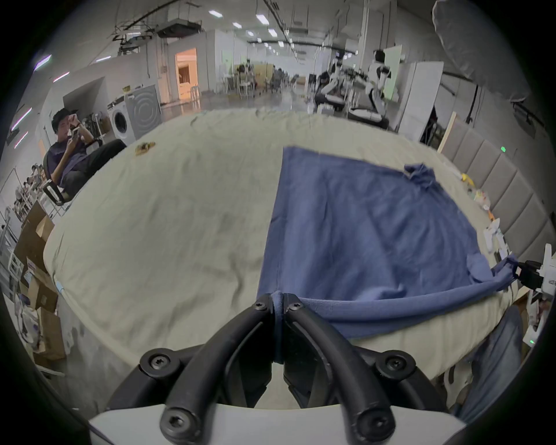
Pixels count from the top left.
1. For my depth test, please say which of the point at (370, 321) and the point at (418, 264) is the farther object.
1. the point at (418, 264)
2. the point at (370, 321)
1.
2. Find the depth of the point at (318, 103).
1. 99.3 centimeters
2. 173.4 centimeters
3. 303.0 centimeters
3.
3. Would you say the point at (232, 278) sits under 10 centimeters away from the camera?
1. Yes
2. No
2.
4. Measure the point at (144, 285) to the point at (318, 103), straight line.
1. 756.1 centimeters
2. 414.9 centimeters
2.
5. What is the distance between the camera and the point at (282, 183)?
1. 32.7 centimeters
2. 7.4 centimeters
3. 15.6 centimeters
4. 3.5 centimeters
1.
